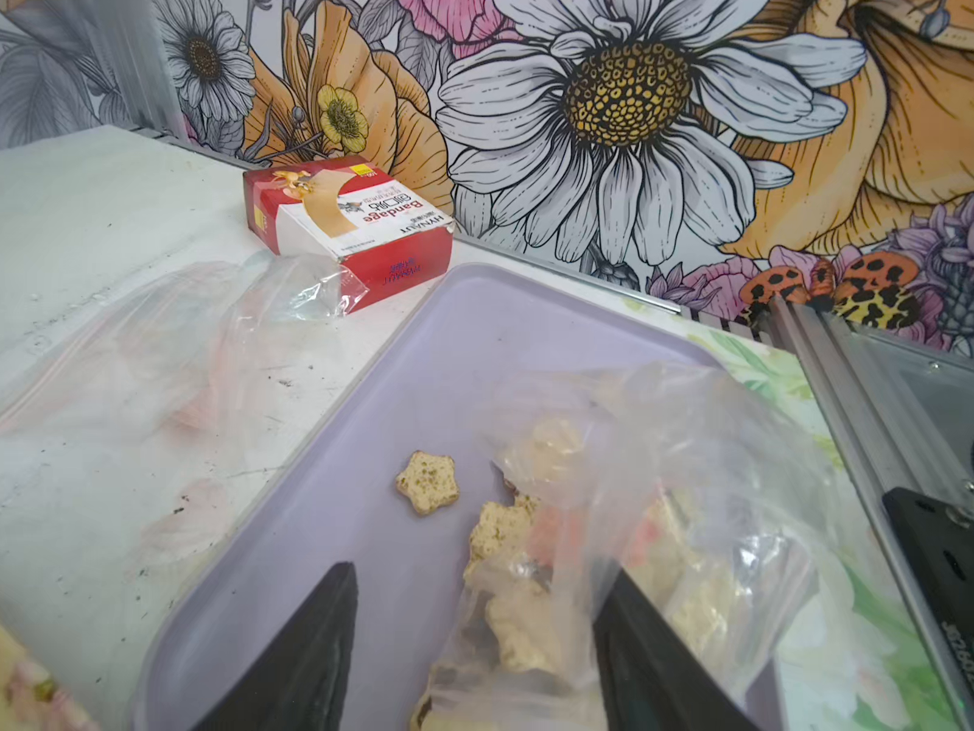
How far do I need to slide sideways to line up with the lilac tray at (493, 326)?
Right 1.1 cm
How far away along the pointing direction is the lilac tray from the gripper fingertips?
21.7 cm
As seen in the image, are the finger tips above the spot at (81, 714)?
Yes
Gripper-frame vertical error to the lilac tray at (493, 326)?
Down 3.2 cm
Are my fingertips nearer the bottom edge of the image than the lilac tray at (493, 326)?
Yes
